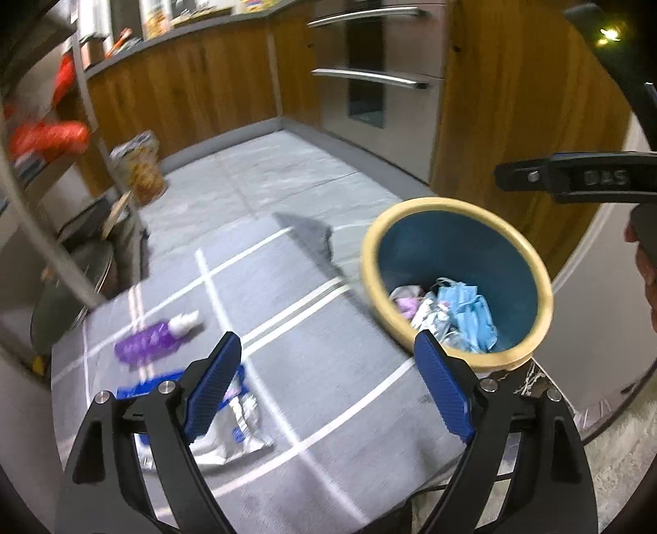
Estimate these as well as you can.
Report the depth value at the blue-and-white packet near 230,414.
Around 18.4cm.
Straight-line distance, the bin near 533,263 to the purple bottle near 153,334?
That's roughly 49.0cm.
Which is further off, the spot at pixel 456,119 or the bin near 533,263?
My answer is the spot at pixel 456,119.
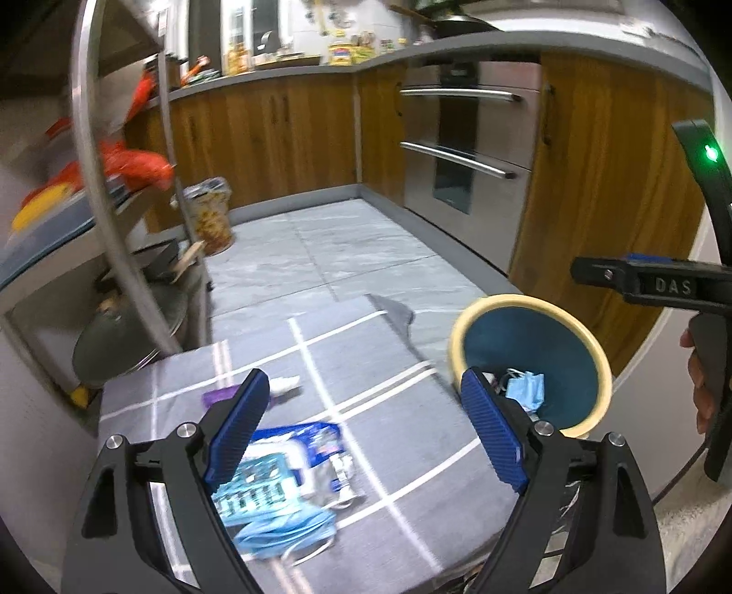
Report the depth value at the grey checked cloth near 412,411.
Around 31.0cm.
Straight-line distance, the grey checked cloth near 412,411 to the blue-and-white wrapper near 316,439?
That's roughly 11.6cm.
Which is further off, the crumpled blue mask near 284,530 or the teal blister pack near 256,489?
My answer is the teal blister pack.
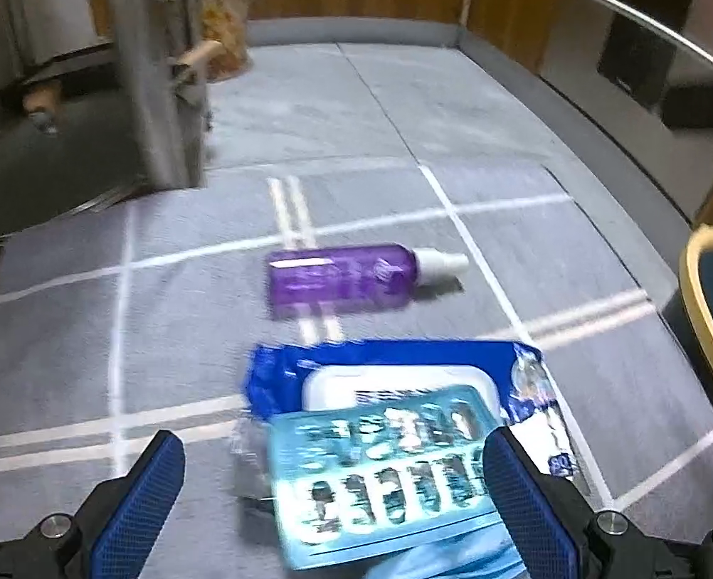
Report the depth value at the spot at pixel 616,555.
Around 5.8cm.
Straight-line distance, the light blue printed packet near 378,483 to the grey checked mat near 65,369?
That's roughly 19.4cm.
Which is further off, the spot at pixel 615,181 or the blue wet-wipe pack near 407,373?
My answer is the spot at pixel 615,181.
